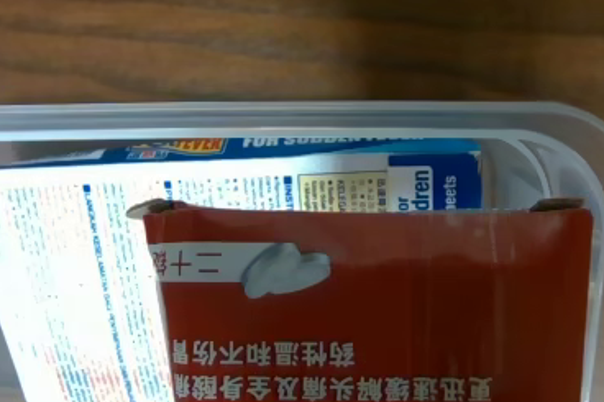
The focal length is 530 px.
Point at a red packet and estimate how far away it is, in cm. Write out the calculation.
Location: (376, 330)
Endpoints: (175, 388), (580, 386)
Apparent span = sqrt((580 - 175)**2 + (388 - 386)**2) = 405 px
Physical span ~ 5.9 cm
Distance from the camera = focal length * physical span / apparent span = 530 * 5.9 / 405 = 7.7 cm
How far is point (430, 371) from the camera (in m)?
0.08
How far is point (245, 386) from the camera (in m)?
0.08
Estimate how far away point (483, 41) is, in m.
0.18
